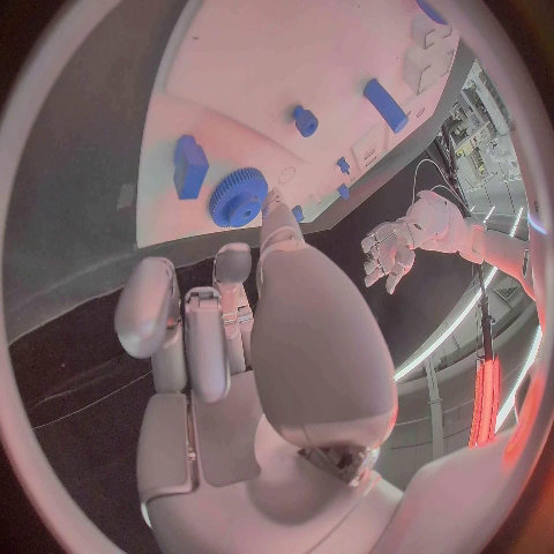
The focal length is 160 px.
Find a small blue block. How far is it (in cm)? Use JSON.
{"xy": [189, 165], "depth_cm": 6.1}
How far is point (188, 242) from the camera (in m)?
0.172
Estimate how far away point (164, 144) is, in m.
0.062
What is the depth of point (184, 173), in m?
0.066
